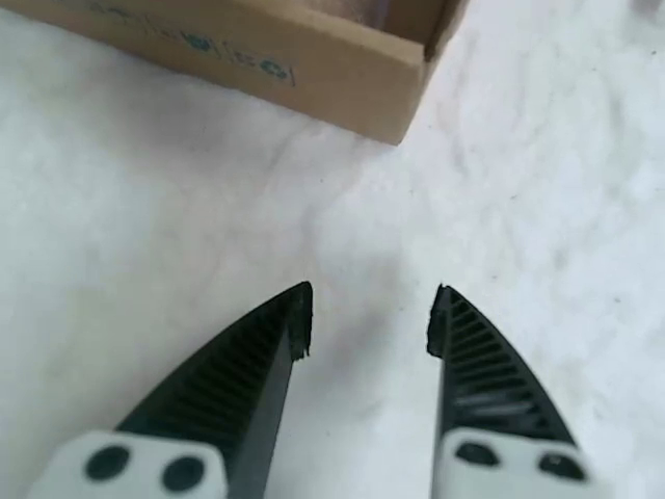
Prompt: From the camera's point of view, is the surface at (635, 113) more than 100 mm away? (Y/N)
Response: Y

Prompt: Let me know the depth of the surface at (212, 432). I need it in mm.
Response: 83 mm

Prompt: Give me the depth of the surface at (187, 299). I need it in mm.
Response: 158 mm

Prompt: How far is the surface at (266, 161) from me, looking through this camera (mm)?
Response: 163 mm

